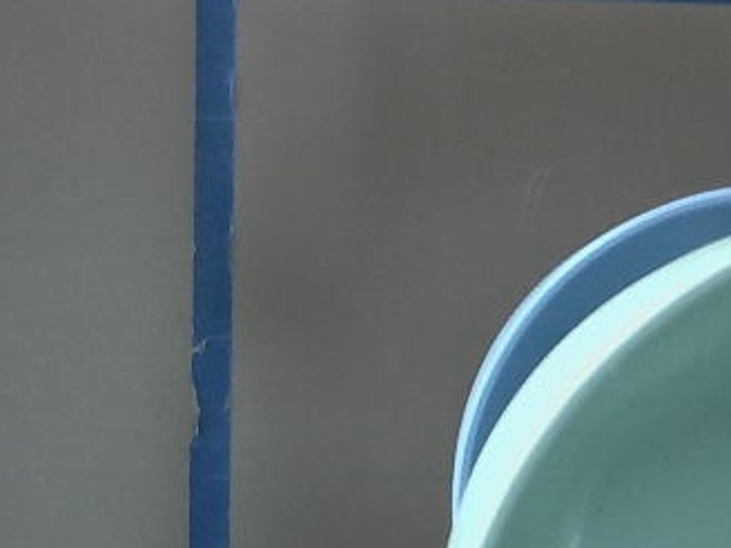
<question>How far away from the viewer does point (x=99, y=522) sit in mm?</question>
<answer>265</answer>
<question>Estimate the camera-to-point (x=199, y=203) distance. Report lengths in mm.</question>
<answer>260</answer>
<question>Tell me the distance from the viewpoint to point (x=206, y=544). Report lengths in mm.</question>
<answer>268</answer>
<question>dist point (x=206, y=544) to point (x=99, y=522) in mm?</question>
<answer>28</answer>
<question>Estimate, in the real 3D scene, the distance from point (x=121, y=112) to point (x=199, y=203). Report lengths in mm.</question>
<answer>29</answer>
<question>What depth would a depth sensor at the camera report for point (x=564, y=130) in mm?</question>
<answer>267</answer>
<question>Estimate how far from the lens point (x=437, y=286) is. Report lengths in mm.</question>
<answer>267</answer>
